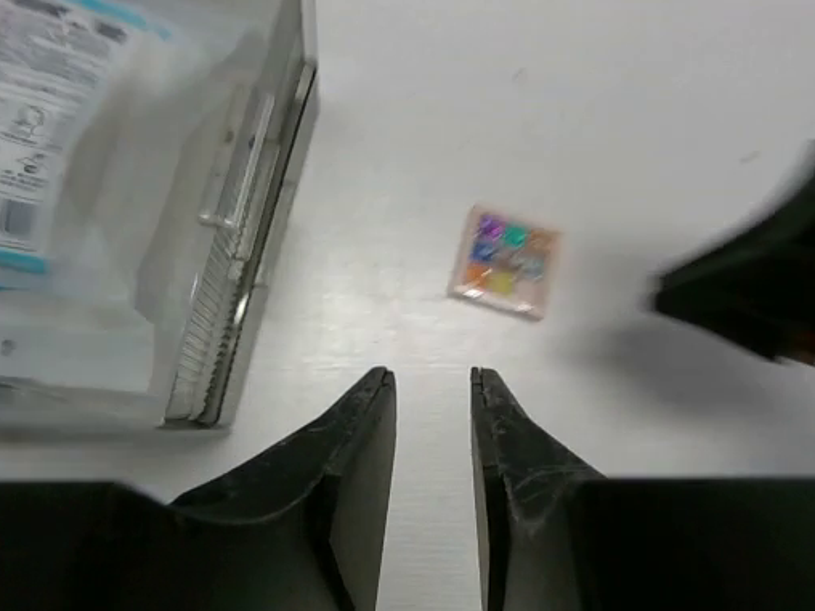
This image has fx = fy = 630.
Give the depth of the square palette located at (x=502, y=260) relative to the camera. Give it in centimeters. About 46.7 centimeters from the camera.
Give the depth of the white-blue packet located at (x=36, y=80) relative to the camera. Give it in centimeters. About 24.0 centimeters from the camera.
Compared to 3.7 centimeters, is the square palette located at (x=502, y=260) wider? Yes.
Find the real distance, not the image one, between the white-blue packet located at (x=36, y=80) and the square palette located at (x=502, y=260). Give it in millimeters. Looks like 305 millimeters.
